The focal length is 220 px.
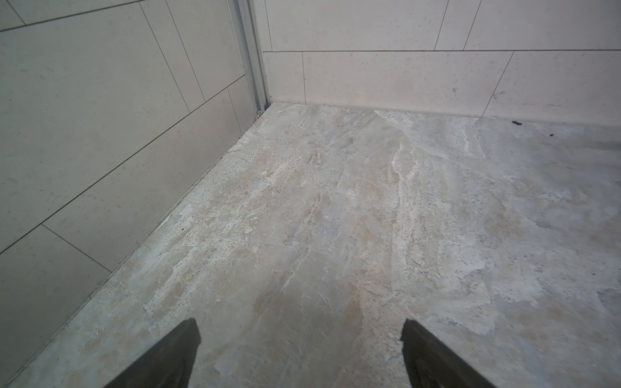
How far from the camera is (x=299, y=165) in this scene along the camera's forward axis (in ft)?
0.943

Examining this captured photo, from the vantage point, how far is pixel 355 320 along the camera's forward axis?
15.7cm

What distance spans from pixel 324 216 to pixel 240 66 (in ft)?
1.133

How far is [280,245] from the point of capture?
0.206 metres

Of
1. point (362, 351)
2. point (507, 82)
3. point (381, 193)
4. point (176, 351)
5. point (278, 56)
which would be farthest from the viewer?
point (278, 56)

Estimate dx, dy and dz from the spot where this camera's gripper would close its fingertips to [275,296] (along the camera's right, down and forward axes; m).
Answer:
(-0.019, 0.017, 0.080)

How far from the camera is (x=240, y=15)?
0.368 meters

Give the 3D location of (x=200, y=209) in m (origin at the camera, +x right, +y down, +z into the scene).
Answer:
(-0.117, 0.002, 0.254)

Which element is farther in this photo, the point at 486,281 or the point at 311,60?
the point at 311,60

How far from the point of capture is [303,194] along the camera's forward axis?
24.8 centimetres

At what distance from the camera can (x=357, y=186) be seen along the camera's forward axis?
24.9cm

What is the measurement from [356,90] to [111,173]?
391 mm

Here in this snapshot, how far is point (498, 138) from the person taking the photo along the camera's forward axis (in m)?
0.288

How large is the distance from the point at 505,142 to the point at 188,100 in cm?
44.3

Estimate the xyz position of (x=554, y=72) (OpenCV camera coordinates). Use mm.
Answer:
(346, -172, 295)

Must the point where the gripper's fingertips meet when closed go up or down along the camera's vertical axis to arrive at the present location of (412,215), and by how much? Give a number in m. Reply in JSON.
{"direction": "up", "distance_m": 0.043}

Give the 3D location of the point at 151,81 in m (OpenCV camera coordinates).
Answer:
(-0.186, -0.148, 0.272)

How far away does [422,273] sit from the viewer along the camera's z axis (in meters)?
0.176

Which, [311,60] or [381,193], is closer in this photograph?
[381,193]

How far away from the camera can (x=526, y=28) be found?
279mm

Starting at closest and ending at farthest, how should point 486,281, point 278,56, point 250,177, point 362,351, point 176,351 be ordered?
1. point 176,351
2. point 362,351
3. point 486,281
4. point 250,177
5. point 278,56

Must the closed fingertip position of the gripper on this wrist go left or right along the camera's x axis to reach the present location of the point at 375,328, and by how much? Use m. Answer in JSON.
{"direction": "right", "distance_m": 0.054}

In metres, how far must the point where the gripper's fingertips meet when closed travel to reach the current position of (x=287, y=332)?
0.071

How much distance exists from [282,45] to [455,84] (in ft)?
0.982

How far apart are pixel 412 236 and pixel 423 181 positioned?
80 millimetres

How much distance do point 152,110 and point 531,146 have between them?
484mm

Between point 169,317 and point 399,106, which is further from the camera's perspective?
point 399,106
